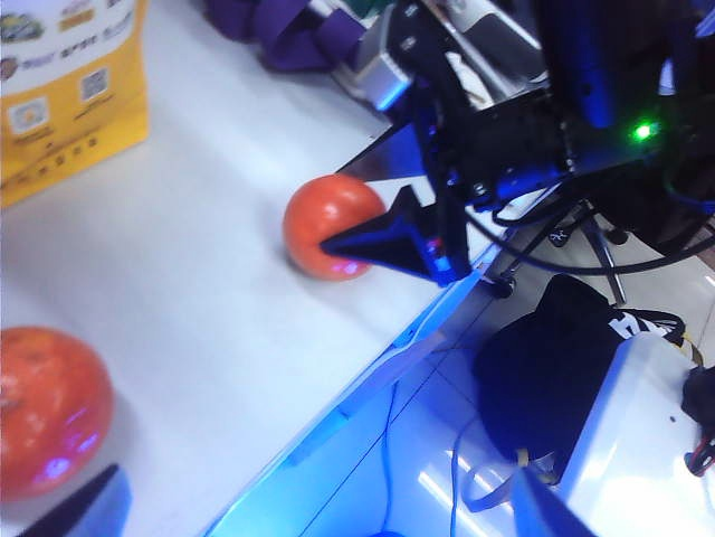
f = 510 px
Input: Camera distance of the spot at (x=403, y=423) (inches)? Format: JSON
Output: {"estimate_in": 46.2}
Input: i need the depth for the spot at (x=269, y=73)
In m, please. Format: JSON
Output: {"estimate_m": 0.491}
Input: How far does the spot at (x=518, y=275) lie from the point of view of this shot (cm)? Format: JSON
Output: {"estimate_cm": 156.4}
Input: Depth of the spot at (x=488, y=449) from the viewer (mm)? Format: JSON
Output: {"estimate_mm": 1225}
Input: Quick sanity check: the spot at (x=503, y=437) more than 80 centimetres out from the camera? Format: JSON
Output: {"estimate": true}
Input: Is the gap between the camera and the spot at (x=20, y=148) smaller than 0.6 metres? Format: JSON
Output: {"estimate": true}
